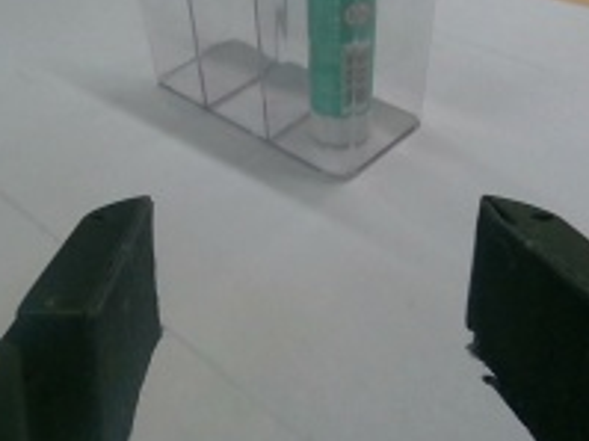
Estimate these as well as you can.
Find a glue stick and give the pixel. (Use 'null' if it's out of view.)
x=341, y=19
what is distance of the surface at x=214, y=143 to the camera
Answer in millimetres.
292
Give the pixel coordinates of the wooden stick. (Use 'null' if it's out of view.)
null
